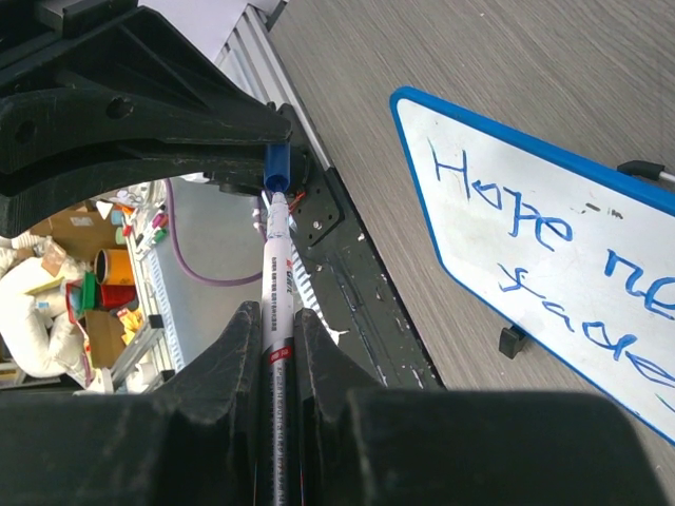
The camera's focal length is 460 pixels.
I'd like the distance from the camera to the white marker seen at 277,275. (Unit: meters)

Approx. 0.150 m

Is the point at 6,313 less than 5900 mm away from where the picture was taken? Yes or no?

Yes

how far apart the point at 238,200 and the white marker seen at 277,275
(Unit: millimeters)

Approx. 580 mm

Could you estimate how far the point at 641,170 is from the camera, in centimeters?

Approx. 33.6 cm

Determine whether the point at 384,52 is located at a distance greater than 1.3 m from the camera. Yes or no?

No

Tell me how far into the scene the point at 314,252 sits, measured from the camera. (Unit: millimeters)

Approx. 576 mm

